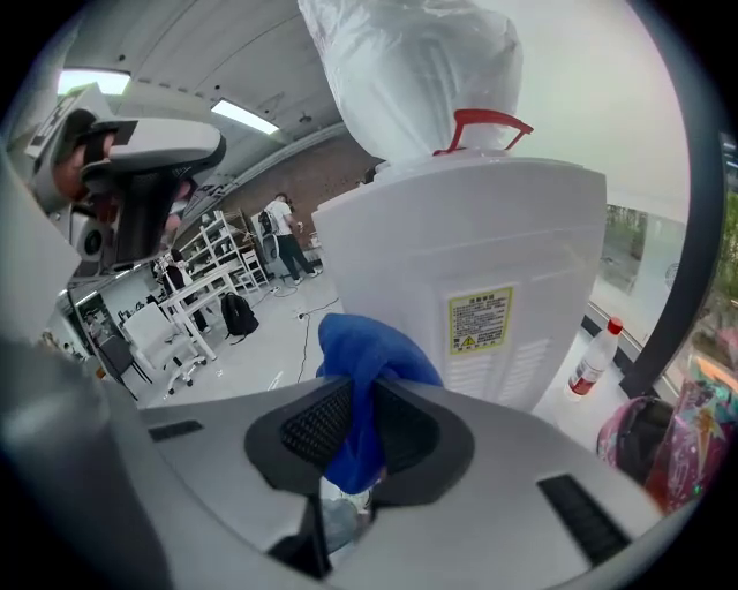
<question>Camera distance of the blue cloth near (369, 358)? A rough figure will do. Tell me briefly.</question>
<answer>The camera is 10 centimeters from the blue cloth near (369, 358).</answer>
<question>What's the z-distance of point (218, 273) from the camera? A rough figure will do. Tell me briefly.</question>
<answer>It's about 164 centimeters away.</answer>
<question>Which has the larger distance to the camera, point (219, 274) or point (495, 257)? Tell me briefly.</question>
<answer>It would be point (219, 274).</answer>
